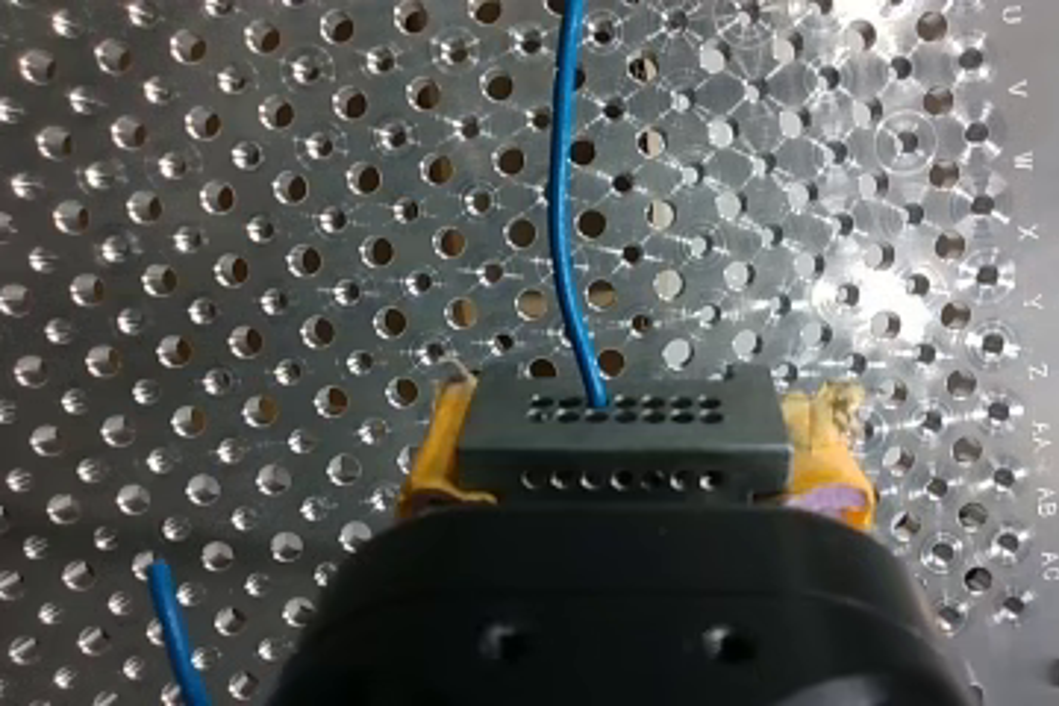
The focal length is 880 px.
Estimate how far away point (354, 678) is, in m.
0.071
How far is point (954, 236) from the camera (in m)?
0.271
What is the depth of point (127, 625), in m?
0.278
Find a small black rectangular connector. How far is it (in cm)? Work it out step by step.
Pixel: (686, 439)
Opposite edges: (463, 433), (786, 433)
Size in pixels = 786 − 463 = 323 px
True size ≈ 4.1 cm
Distance = focal length × true size ÷ size in pixels = 880 × 4.1 ÷ 323 = 11.2 cm
